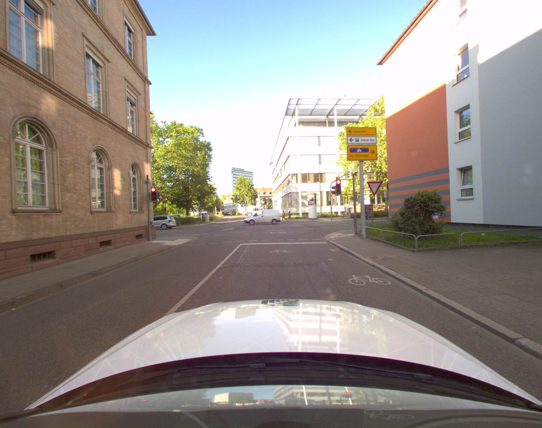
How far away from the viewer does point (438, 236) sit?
8.41m

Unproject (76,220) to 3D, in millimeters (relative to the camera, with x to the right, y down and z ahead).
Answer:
(-7202, 252, 8801)

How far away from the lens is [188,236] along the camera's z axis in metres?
16.9

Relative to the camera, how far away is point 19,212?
668 cm

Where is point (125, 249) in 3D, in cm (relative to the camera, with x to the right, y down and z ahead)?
(-664, 160, 1086)

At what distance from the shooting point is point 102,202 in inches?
431

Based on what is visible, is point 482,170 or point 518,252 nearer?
point 518,252

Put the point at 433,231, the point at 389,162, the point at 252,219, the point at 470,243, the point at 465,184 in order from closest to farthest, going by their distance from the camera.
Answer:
the point at 470,243, the point at 433,231, the point at 465,184, the point at 389,162, the point at 252,219

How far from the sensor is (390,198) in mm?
16762

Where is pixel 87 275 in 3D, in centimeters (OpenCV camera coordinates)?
(-504, 166, 657)

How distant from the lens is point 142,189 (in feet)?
46.1

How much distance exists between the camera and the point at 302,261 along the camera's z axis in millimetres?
7340

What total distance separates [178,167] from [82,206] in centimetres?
2251

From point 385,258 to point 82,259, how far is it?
34.4 feet

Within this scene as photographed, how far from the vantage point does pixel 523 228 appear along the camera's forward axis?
27.9ft

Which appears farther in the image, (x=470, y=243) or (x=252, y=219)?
(x=252, y=219)

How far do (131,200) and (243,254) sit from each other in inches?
339

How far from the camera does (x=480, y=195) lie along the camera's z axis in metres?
9.96

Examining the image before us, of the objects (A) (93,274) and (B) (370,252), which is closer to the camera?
(A) (93,274)

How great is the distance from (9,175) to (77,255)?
132 inches

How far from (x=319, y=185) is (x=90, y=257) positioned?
4239cm

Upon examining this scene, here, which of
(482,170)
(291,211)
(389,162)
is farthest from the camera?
(291,211)

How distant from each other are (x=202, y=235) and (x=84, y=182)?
9.06 m
